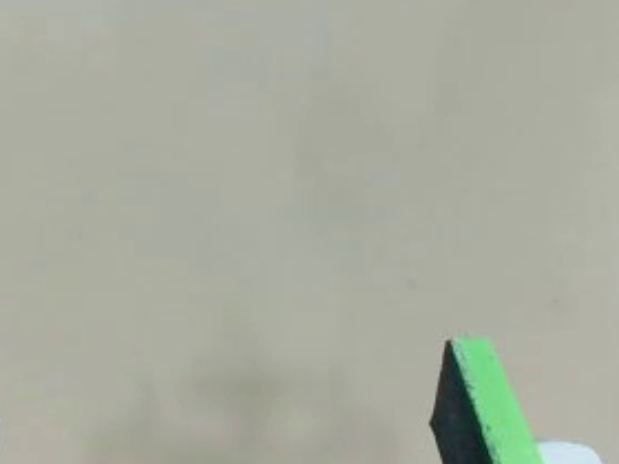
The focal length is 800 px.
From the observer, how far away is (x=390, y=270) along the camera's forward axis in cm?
47.7

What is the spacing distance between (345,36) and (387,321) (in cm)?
18.6

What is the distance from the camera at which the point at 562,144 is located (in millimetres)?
506

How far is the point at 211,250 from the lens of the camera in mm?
472

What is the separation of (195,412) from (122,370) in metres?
0.048

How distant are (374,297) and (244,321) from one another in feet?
0.254

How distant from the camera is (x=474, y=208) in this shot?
490 millimetres

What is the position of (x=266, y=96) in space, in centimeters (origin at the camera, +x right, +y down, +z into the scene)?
(-2.7, -8.5, 49.9)

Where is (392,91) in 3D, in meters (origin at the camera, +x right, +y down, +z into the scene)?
(0.054, -0.088, 0.506)

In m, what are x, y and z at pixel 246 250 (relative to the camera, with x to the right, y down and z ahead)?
(-0.037, 0.011, 0.473)

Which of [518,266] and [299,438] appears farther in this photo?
[518,266]

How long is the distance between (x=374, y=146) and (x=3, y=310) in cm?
24.7

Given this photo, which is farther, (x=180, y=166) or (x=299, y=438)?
(x=180, y=166)

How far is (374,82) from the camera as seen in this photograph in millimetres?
507

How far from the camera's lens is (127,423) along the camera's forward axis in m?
0.443

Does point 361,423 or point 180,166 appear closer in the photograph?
point 361,423

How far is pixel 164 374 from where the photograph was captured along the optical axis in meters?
0.451

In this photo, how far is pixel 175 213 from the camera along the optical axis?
0.475 metres

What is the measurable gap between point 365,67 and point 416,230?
0.111 m

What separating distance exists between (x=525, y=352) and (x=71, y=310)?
0.269 m

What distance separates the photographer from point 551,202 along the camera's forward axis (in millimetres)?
495
